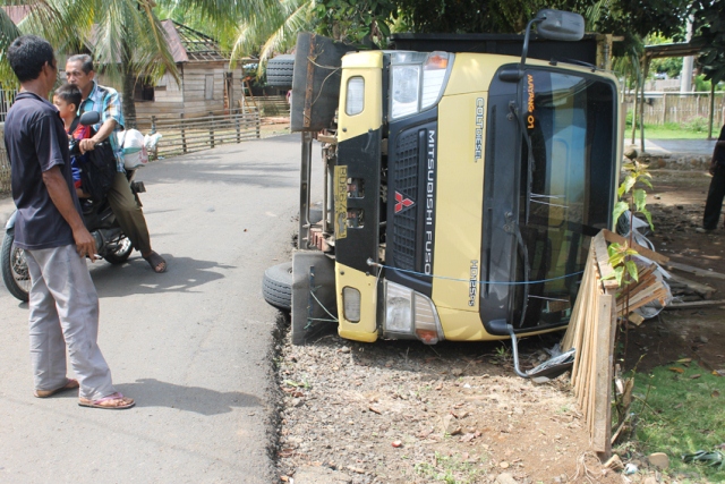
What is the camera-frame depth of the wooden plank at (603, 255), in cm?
478.7
